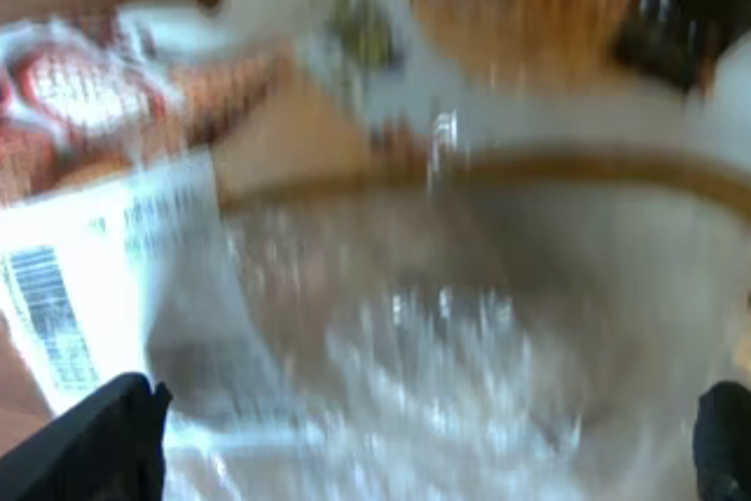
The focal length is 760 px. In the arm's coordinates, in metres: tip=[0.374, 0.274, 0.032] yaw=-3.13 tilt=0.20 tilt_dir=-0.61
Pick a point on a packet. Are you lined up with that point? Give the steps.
Packet: pixel (433, 197)
Where the gripper would land: (485, 279)
Gap right in the image: about -0.006 m
Gap up in the image: about 0.021 m
Image right, in the arm's axes = (cos(yaw), sin(yaw)) = (cos(-3.13), sin(-3.13)) = (-1.000, -0.012)
Image up, in the arm's axes = (-sin(yaw), cos(yaw)) = (0.012, -1.000)
Move = gap right * image right + gap up * image up = -0.006 * (-1.000, -0.012) + 0.021 * (0.012, -1.000) = (0.006, -0.021) m
New position = tip + move = (0.374, 0.274) + (0.006, -0.021) = (0.380, 0.253) m
Length of the move = sqrt(0.006^2 + (-0.021)^2) = 0.022 m
Lined up (within 0.02 m)? 0.022 >= 0.02, so no
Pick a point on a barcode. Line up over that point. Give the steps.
Barcode: pixel (31, 270)
Where the gripper would land: (485, 279)
Gap right in the image: about -0.067 m
Gap up in the image: about 0.008 m
Image right, in the arm's axes = (cos(yaw), sin(yaw)) = (cos(-3.13), sin(-3.13)) = (-1.000, -0.012)
Image up, in the arm's axes = (-sin(yaw), cos(yaw)) = (0.012, -1.000)
Move = gap right * image right + gap up * image up = -0.067 * (-1.000, -0.012) + 0.008 * (0.012, -1.000) = (0.067, -0.007) m
New position = tip + move = (0.374, 0.274) + (0.067, -0.007) = (0.441, 0.267) m
Length of the move = sqrt(0.067^2 + (-0.007)^2) = 0.067 m
Lined up before the move (within 0.02 m)? 0.067 >= 0.02, so no
